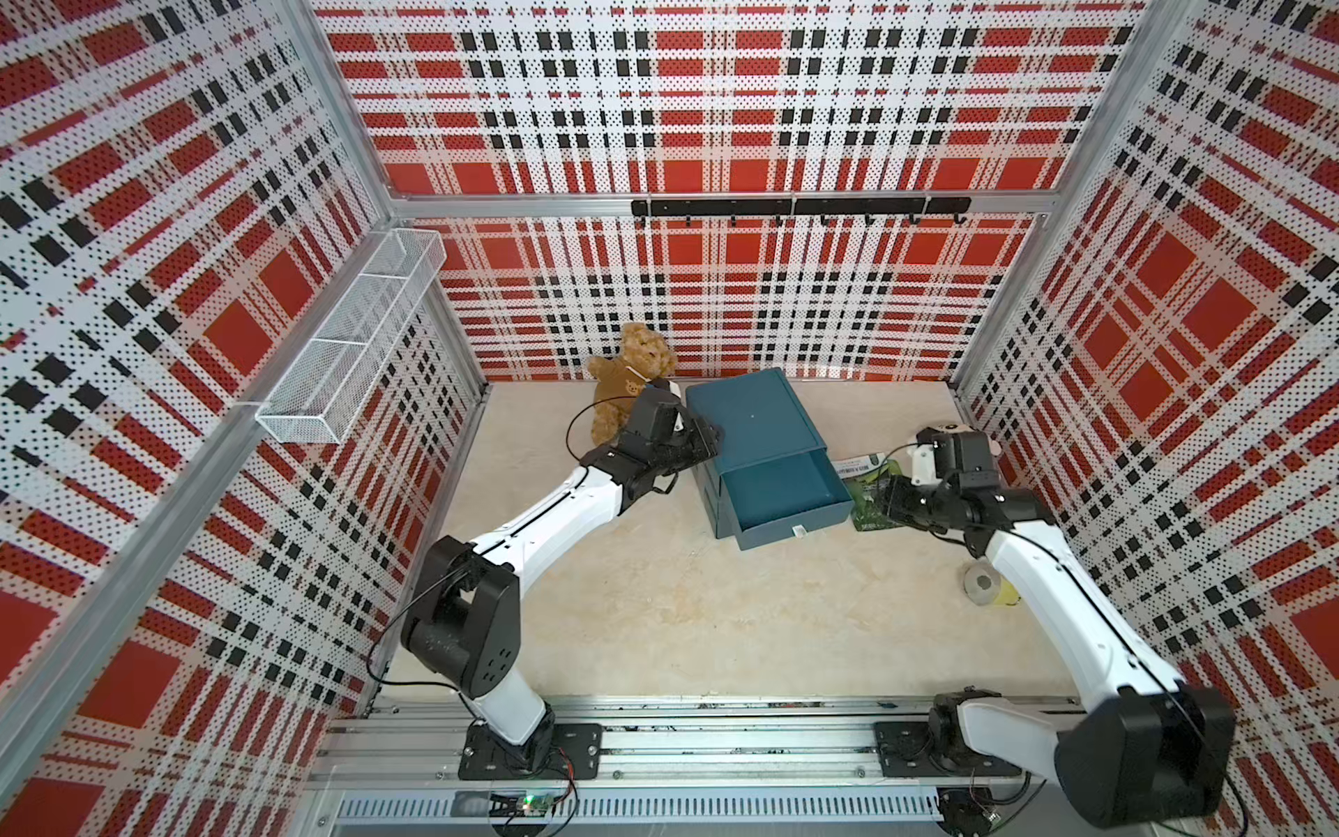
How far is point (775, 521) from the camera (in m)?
0.755
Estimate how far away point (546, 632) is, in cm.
86.7
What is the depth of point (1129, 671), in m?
0.416
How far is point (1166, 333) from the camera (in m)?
0.733
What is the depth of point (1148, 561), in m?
0.765
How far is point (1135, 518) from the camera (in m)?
0.787
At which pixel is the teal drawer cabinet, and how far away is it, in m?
(773, 471), 0.811 m
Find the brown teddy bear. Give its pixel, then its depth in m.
(645, 355), 1.117 m
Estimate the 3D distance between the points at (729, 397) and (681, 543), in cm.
29.3
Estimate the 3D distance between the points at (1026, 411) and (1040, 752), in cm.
72.9
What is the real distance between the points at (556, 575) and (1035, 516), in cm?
75.0
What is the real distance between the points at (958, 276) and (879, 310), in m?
0.166
